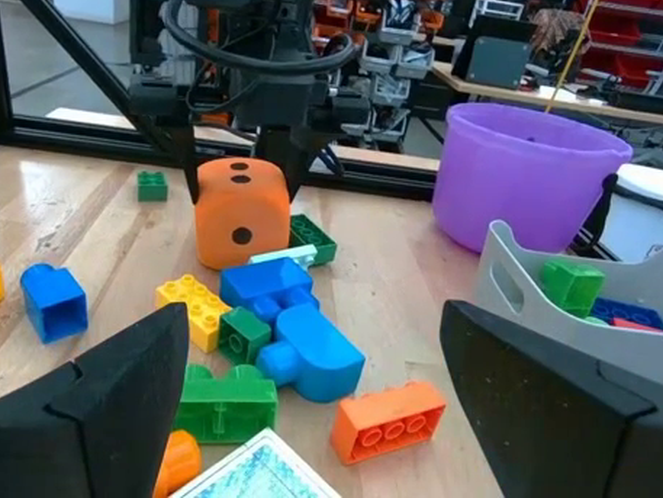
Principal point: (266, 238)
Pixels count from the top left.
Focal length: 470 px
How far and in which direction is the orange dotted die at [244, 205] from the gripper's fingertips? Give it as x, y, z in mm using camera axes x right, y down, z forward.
(-30, -45, 278)
